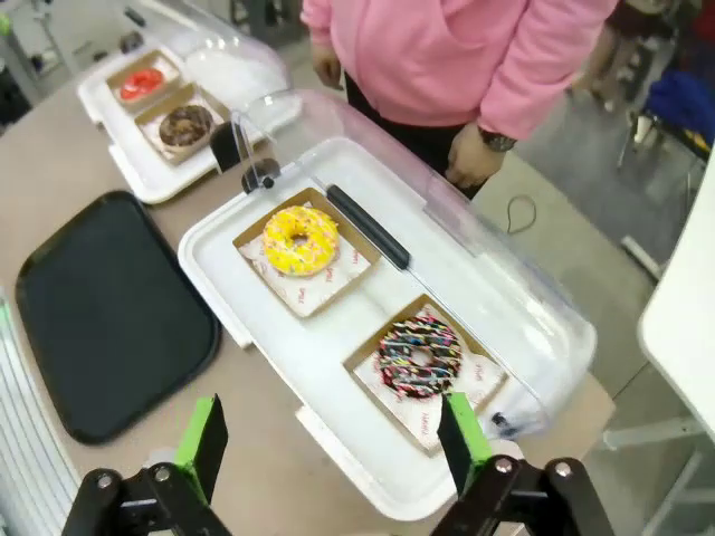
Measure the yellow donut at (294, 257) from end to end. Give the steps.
Real span ≈ 9.0 cm
Edge pixels: (264, 241), (337, 241)
Span in the image = 337 − 264 = 73 px
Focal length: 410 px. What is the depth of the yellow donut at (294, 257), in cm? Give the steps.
Depth = focal length × real span / span in the image = 410 × 9.0 / 73 = 50.5 cm
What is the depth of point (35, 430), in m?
0.519
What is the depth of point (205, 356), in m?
0.461
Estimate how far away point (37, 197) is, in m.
0.568
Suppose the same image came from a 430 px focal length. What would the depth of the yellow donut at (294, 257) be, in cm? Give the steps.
Depth = focal length × real span / span in the image = 430 × 9.0 / 73 = 53.0 cm
